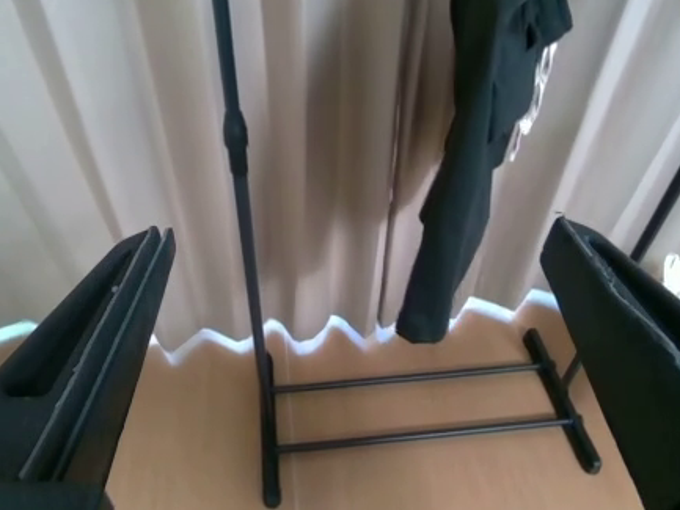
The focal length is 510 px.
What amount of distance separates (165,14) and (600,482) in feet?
4.409

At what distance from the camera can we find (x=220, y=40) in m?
0.637

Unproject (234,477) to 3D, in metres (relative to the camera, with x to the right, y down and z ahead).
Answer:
(-0.250, 0.528, 1.189)

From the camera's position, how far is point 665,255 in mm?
1464

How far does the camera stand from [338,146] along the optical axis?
3.759ft

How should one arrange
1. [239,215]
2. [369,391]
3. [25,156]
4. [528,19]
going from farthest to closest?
1. [369,391]
2. [25,156]
3. [239,215]
4. [528,19]

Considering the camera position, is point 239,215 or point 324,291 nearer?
point 239,215

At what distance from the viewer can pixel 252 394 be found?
4.451ft

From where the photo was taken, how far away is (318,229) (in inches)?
49.72

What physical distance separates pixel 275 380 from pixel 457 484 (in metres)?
0.526

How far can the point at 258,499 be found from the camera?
1.151 meters

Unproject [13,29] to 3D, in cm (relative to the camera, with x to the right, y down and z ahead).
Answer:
(-56.4, -39.1, 86.0)

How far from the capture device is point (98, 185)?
1.086m

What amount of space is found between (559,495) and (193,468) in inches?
33.59

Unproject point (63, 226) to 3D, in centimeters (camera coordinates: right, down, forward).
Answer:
(-64.5, -6.6, 116.6)

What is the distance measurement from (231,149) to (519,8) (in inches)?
16.00

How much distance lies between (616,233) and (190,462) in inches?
48.28

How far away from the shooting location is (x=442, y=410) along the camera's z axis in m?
1.325

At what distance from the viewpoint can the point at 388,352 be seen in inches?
57.68

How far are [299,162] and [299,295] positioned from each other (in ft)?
1.317

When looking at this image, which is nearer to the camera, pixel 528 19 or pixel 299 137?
pixel 528 19

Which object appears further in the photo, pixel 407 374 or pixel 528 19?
pixel 407 374

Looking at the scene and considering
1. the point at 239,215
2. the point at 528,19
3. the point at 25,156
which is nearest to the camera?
the point at 528,19
